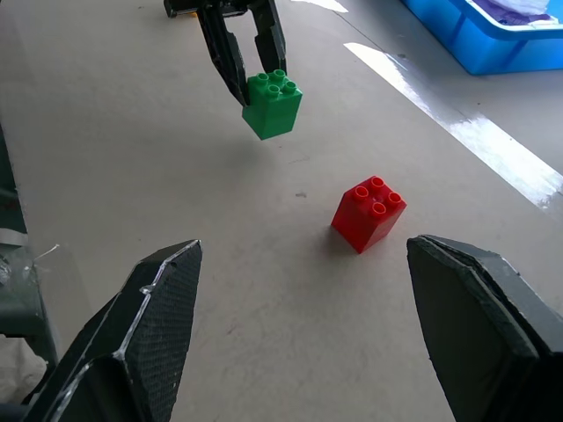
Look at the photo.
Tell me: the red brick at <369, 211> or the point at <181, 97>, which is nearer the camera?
the red brick at <369, 211>
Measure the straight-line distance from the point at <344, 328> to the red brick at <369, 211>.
7 centimeters
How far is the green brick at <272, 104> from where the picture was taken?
23 centimeters
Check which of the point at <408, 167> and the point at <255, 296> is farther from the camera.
the point at <408, 167>
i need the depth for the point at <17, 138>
25 centimeters
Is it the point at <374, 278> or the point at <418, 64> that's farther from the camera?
the point at <418, 64>
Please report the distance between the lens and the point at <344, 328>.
20 centimeters
